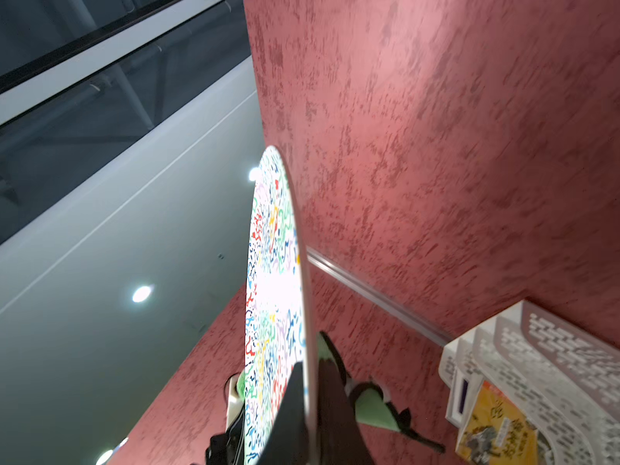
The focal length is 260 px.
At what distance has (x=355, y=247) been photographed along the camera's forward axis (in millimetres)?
789

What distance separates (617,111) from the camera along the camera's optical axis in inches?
10.74

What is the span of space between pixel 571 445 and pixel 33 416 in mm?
2739

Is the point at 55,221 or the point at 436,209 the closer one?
the point at 436,209

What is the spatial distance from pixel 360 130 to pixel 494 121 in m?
0.202

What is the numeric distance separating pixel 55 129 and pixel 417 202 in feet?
7.069

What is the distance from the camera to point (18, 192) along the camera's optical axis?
1.467m

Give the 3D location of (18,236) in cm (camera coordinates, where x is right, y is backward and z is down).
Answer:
(-143.4, -128.5, 1.7)

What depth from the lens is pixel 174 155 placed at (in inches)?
70.99

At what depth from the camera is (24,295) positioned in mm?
1382

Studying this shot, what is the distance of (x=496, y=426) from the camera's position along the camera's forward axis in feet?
1.889

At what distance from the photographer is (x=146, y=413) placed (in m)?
0.762

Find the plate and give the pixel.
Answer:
(272,281)

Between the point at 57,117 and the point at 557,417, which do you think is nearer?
the point at 557,417

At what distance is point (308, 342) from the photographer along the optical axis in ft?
0.266

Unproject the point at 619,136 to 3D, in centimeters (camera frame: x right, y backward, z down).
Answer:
(34.5, -28.7, -10.0)

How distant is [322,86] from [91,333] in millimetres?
2268

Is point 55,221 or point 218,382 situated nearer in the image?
point 218,382
